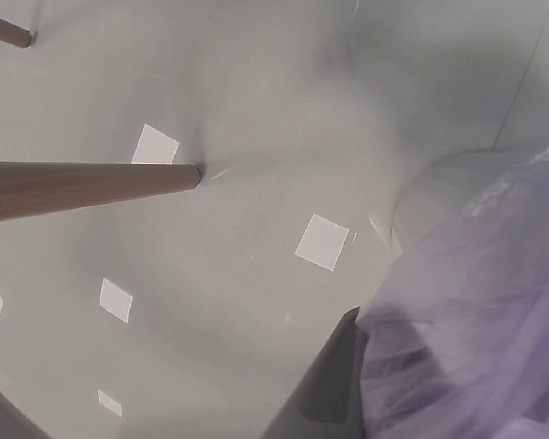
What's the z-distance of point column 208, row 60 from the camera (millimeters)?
301 mm
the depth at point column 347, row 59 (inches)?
10.4 in
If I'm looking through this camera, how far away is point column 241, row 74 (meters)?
0.296 m
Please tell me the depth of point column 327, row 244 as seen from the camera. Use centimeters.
32.9 cm
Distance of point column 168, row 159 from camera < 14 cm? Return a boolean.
false
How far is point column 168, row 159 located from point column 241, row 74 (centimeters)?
13.2 cm
